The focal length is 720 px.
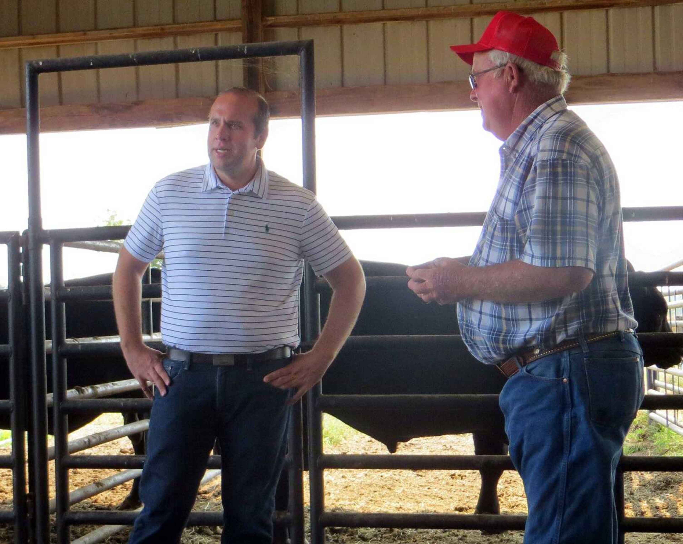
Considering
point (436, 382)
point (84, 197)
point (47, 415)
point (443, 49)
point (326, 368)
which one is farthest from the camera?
point (84, 197)

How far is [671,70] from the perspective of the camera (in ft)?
22.9

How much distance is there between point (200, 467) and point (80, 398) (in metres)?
1.12

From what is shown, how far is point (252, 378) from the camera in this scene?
1.80 meters

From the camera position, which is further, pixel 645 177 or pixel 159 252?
pixel 645 177

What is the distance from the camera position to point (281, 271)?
188 centimetres

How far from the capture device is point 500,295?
134 centimetres

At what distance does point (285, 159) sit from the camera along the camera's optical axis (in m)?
16.9

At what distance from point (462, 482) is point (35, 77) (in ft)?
9.88

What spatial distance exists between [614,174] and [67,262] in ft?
32.8

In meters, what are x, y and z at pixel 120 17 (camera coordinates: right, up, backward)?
(-2.37, 2.73, -7.74)

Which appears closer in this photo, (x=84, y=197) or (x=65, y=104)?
(x=65, y=104)

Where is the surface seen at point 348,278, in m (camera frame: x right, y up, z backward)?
(0.02, -0.02, -1.97)

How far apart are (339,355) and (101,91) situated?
5.68m

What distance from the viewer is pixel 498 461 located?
7.22 ft

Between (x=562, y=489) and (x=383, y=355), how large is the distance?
1856 mm

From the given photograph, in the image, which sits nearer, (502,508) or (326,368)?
(326,368)

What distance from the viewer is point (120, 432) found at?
307 cm

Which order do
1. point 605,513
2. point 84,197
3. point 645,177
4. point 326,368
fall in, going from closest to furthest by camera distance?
point 605,513
point 326,368
point 84,197
point 645,177

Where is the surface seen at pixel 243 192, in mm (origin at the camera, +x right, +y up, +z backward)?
(-253, 206, -1867)

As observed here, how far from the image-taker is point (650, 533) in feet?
10.5

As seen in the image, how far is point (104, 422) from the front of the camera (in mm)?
5883

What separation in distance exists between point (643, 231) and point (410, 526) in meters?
28.9
